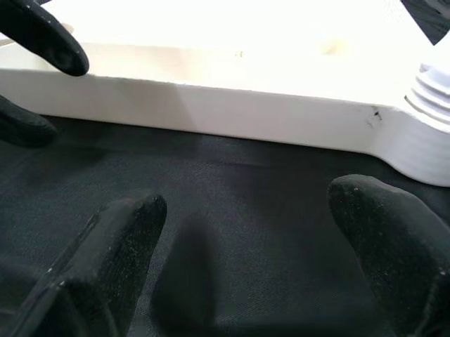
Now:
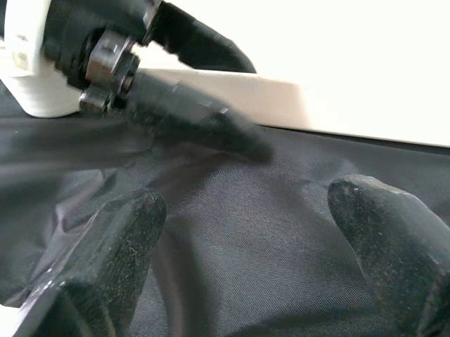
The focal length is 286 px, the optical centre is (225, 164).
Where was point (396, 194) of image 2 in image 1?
on the gripper
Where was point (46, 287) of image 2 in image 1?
on the gripper
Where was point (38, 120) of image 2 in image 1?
out of view
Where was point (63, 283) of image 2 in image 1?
on the gripper
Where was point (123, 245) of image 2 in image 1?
on the gripper
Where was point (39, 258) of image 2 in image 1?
out of view
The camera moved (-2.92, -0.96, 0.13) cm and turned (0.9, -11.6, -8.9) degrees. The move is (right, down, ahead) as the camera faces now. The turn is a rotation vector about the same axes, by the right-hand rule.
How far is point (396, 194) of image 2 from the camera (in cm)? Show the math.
In image 1: it moves with the camera, so can't triangulate
Estimated depth ≈ 7.3 cm
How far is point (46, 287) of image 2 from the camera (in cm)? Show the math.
In image 1: it moves with the camera, so can't triangulate
Estimated depth ≈ 5.5 cm
